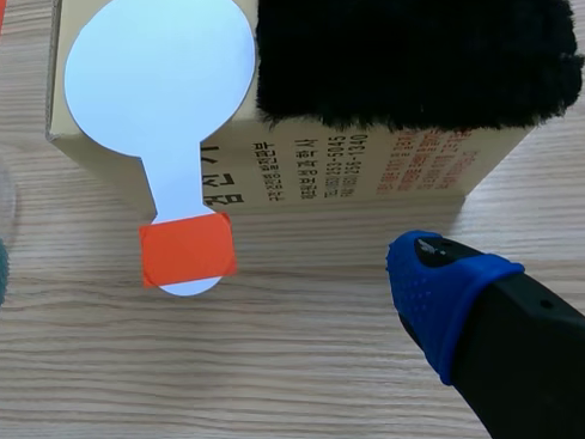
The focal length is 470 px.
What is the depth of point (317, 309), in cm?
24.6
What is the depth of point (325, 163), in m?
0.193
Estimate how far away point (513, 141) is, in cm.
16.8
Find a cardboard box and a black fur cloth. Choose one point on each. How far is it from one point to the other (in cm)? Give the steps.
Cardboard box: at (260, 166), depth ≈ 19.7 cm
Black fur cloth: at (445, 38), depth ≈ 14.1 cm
Offset in the image plane ≈ 6.2 cm
Depth offset = 19.7 − 14.1 = 5.6 cm
Distance = √(offset in the image plane² + depth offset²) = √(6.2² + 5.6²) = 8.4 cm
